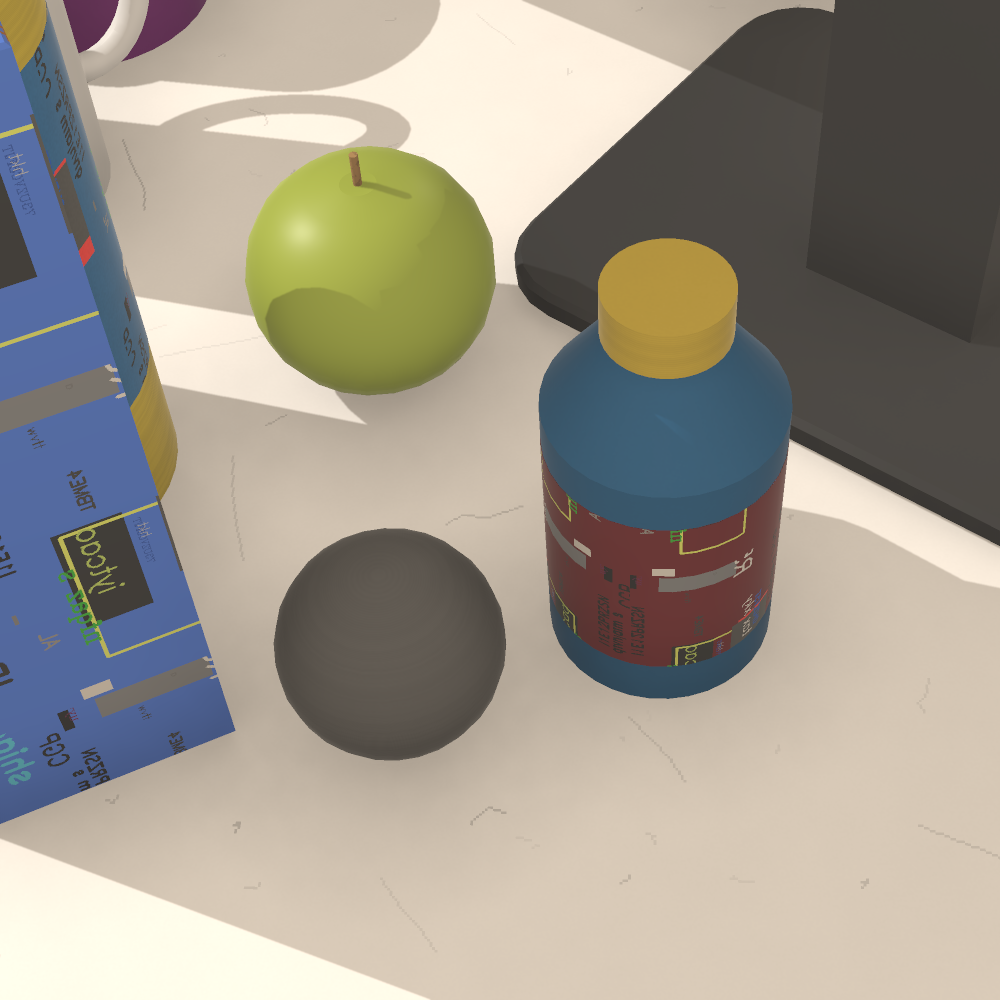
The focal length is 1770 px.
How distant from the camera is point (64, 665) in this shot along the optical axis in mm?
406

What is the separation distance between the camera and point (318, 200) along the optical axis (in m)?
0.482

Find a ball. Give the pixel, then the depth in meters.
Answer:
(389, 644), 0.405 meters

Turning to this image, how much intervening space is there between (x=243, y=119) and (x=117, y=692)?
258mm

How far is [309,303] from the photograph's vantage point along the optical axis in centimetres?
48.0

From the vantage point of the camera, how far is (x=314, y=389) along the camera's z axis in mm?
527

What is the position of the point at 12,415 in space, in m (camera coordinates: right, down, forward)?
(-0.095, -0.016, 0.345)

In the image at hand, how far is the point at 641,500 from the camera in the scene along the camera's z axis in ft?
1.282

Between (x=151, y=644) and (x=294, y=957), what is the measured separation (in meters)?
0.081

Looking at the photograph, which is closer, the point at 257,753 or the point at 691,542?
the point at 691,542

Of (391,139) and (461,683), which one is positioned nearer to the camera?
(461,683)

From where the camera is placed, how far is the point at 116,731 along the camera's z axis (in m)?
0.432

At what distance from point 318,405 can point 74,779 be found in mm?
139

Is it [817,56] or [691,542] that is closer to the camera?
[691,542]

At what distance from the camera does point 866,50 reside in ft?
1.521

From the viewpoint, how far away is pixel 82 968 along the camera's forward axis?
1.362 feet

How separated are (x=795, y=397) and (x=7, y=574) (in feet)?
0.757

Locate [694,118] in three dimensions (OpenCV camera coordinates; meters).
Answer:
(0.064, -0.125, 0.580)
